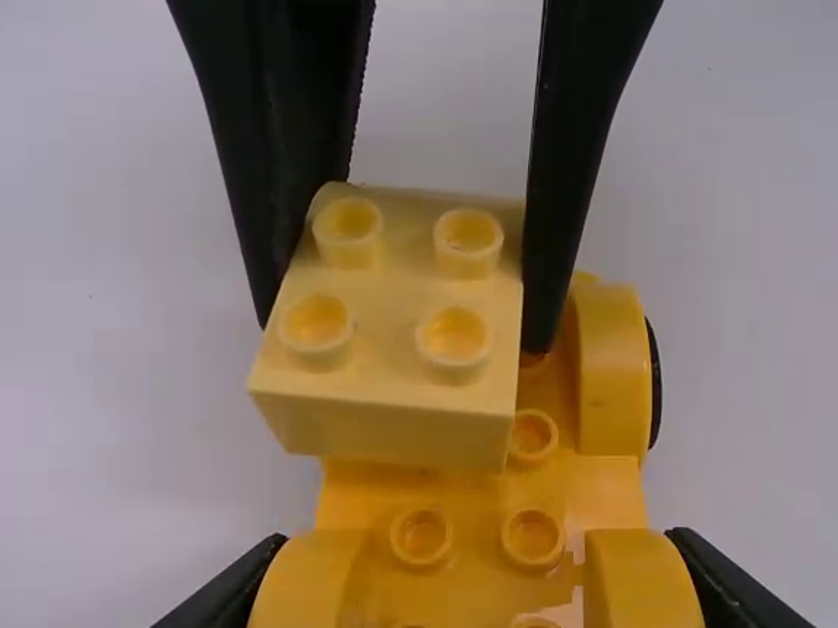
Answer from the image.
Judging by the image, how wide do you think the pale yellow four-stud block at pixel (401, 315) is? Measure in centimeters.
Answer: Around 3 centimeters
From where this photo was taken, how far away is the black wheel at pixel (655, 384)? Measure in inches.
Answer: Around 4 inches
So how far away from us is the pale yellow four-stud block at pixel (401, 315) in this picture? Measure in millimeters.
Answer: Around 75 millimeters
